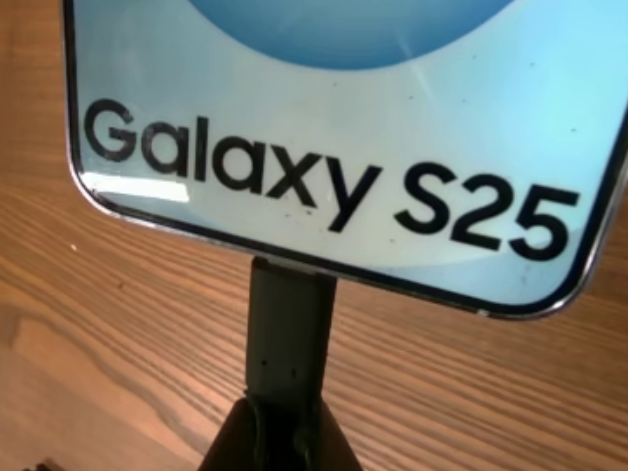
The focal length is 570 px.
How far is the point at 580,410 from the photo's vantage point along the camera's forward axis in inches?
10.80

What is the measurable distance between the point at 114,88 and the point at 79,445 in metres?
0.47

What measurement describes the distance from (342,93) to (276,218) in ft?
0.06

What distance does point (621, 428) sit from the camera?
266 millimetres

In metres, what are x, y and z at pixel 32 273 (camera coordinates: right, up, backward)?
(-0.259, -0.034, -0.505)

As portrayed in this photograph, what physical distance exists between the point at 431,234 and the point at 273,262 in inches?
0.84

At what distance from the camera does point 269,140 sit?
2.68 inches

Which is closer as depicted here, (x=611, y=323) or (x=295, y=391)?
(x=295, y=391)

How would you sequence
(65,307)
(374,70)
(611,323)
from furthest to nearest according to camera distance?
(65,307), (611,323), (374,70)

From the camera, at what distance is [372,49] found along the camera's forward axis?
61mm

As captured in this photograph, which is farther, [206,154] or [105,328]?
[105,328]

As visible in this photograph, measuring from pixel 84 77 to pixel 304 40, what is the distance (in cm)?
3.1

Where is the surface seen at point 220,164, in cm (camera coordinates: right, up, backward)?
(-1.2, 0.9, -7.1)

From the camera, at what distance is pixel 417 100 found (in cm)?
6.1

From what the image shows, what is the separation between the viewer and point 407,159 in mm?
64

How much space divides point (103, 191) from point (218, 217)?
1.8 centimetres

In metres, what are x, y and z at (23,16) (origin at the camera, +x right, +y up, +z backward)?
(-0.275, 0.207, -0.511)

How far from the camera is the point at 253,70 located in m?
0.07

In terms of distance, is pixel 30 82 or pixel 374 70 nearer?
pixel 374 70

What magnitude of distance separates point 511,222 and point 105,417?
45.8 cm

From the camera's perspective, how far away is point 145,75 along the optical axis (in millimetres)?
70

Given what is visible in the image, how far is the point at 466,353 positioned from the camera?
30.1 centimetres

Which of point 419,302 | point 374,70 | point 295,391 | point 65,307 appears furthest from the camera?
point 65,307
